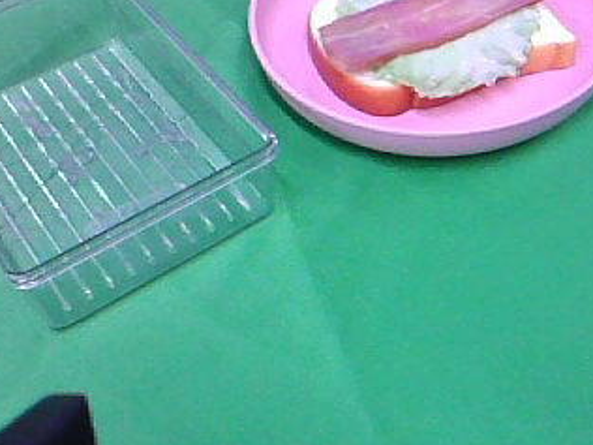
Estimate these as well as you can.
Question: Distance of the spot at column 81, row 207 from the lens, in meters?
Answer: About 0.484 m.

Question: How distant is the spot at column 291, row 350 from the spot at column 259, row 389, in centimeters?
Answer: ~2.3 cm

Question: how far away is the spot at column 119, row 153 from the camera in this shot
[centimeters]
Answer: It's 50.6 cm away.

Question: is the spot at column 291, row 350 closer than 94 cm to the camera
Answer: Yes

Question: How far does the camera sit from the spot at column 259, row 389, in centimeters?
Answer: It's roughly 40.7 cm from the lens.

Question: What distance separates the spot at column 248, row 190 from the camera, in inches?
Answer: Approximately 17.6 in.

